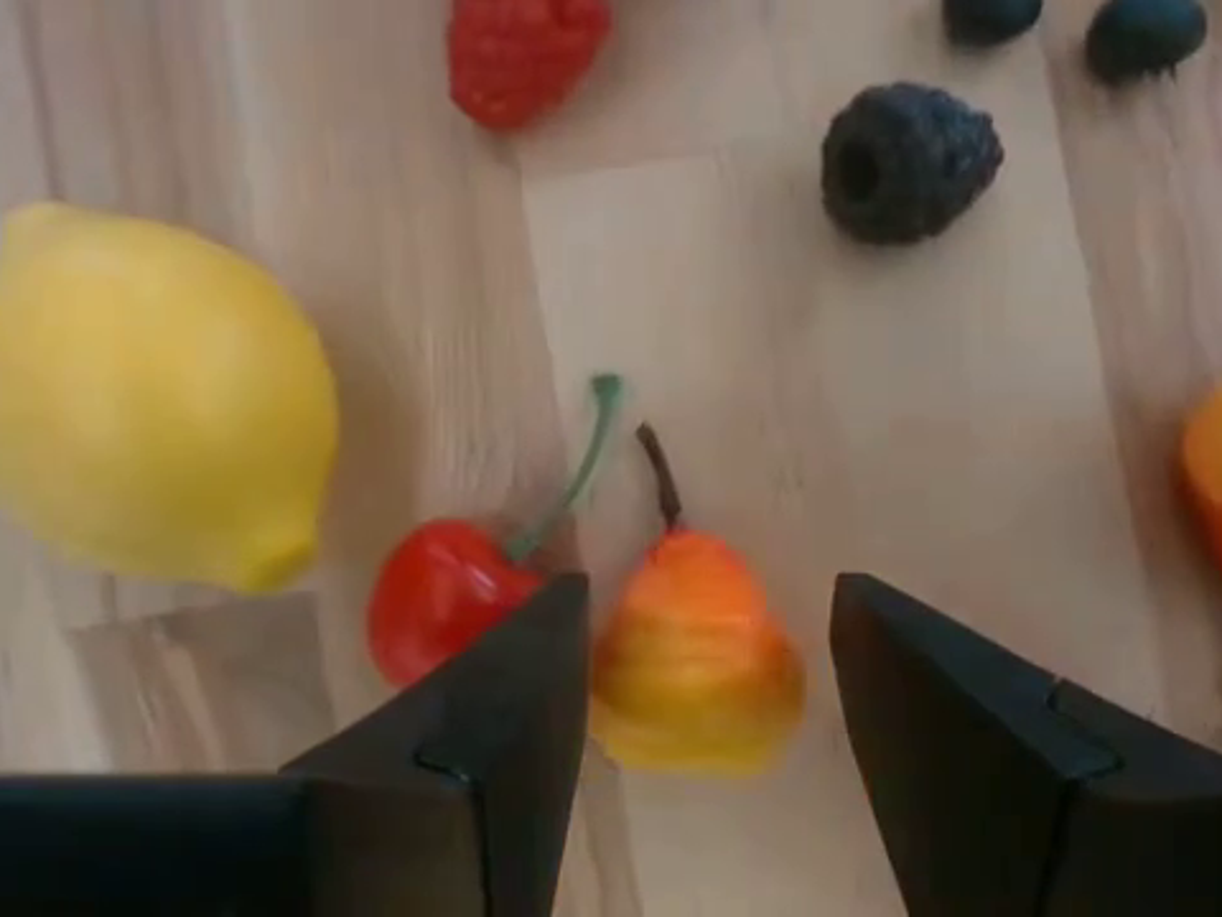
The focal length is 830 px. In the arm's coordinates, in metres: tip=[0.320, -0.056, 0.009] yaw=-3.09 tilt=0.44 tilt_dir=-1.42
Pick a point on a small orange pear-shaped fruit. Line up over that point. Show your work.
Small orange pear-shaped fruit: pixel (691, 668)
Spot straight below the gripper: (725, 609)
Offset right in the image: about -0.004 m
Offset up in the image: about -0.007 m
Image right, in the arm's axes = (cos(yaw), sin(yaw)) = (cos(-3.09), sin(-3.09)) = (-0.999, -0.052)
Image up, in the arm's axes = (-sin(yaw), cos(yaw)) = (0.052, -0.999)
Move = offset right * image right + offset up * image up = -0.004 * (-0.999, -0.052) + (-0.007) * (0.052, -0.999) = (0.004, 0.007) m
Target = tip + move = (0.320, -0.056) + (0.004, 0.007) = (0.324, -0.049) m
Distance to move = sqrt(0.004^2 + 0.007^2) = 0.008 m
Already lined up (within 0.02 m)? 0.008 < 0.02, so yes
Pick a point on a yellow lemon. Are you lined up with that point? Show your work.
Yellow lemon: pixel (141, 396)
Spot straight below the gripper: (725, 609)
Offset right in the image: about -0.067 m
Offset up in the image: about 0.026 m
Image right, in the arm's axes = (cos(yaw), sin(yaw)) = (cos(-3.09), sin(-3.09)) = (-0.999, -0.052)
Image up, in the arm's axes = (-sin(yaw), cos(yaw)) = (0.052, -0.999)
Move = offset right * image right + offset up * image up = -0.067 * (-0.999, -0.052) + 0.026 * (0.052, -0.999) = (0.068, -0.022) m
Target = tip + move = (0.320, -0.056) + (0.068, -0.022) = (0.388, -0.078) m
Distance to move = sqrt(0.068^2 + (-0.022)^2) = 0.071 m
Lined up (within 0.02 m)? 0.071 >= 0.02, so no
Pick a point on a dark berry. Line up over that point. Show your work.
Dark berry: pixel (910, 159)
Spot straight below the gripper: (725, 609)
Offset right in the image: about 0.026 m
Offset up in the image: about 0.062 m
Image right, in the arm's axes = (cos(yaw), sin(yaw)) = (cos(-3.09), sin(-3.09)) = (-0.999, -0.052)
Image up, in the arm's axes = (-sin(yaw), cos(yaw)) = (0.052, -0.999)
Move = offset right * image right + offset up * image up = 0.026 * (-0.999, -0.052) + 0.062 * (0.052, -0.999) = (-0.023, -0.063) m
Target = tip + move = (0.320, -0.056) + (-0.023, -0.063) = (0.297, -0.119) m
Distance to move = sqrt((-0.023)^2 + (-0.063)^2) = 0.067 m
Already lined up (within 0.02 m)? 0.067 >= 0.02, so no
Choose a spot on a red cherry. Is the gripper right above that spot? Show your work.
Red cherry: pixel (441, 599)
Spot straight below the gripper: (725, 609)
Offset right in the image: about -0.038 m
Offset up in the image: about 0.002 m
Image right, in the arm's axes = (cos(yaw), sin(yaw)) = (cos(-3.09), sin(-3.09)) = (-0.999, -0.052)
Image up, in the arm's axes = (-sin(yaw), cos(yaw)) = (0.052, -0.999)
Move = offset right * image right + offset up * image up = -0.038 * (-0.999, -0.052) + 0.002 * (0.052, -0.999) = (0.038, 0.000) m
Target = tip + move = (0.320, -0.056) + (0.038, 0.000) = (0.358, -0.056) m
Distance to move = sqrt(0.038^2 + 0.000^2) = 0.038 m
Lined up (within 0.02 m)? 0.038 >= 0.02, so no
